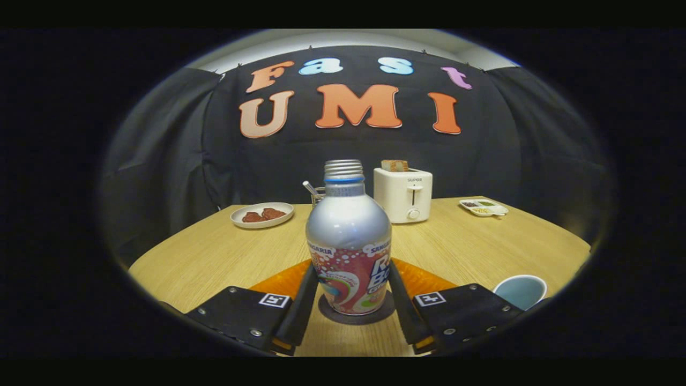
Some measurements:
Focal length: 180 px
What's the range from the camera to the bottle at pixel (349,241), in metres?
0.100

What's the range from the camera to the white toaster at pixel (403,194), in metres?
0.394

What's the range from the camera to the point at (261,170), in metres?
0.719

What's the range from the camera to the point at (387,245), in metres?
0.113

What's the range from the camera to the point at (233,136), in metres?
0.677

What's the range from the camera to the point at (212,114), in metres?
0.600

